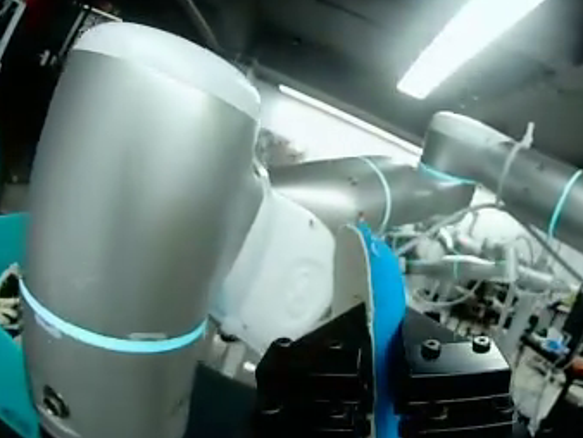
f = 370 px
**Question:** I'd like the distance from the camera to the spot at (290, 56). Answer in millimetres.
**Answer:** Approximately 4186 millimetres.

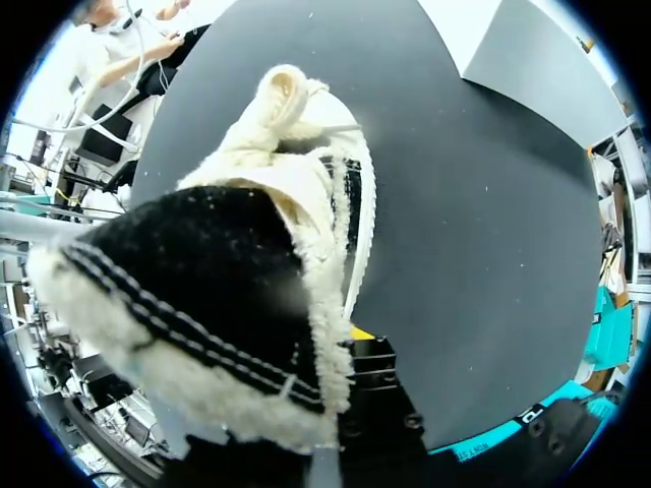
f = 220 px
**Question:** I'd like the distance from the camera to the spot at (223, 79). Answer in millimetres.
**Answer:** Approximately 168 millimetres.

